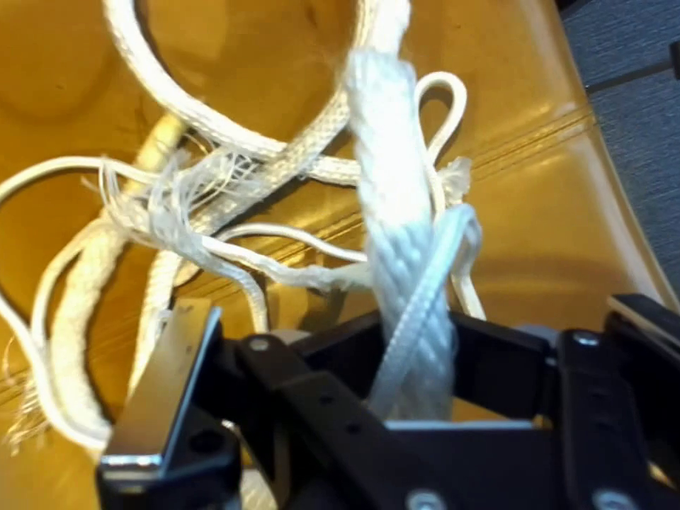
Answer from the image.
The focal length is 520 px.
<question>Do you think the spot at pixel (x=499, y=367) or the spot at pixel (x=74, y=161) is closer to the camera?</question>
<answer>the spot at pixel (x=499, y=367)</answer>
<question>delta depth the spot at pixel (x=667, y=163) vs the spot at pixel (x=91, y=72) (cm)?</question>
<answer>around 86.5 cm</answer>
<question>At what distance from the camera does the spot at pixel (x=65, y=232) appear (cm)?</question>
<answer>around 27.2 cm</answer>
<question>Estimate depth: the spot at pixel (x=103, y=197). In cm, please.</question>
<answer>around 26.9 cm</answer>
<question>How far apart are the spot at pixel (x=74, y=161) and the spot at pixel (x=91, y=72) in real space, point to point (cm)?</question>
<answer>around 4.7 cm</answer>
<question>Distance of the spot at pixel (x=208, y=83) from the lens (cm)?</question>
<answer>around 26.9 cm</answer>
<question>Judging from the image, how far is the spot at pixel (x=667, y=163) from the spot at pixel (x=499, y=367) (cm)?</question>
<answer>around 119.6 cm</answer>
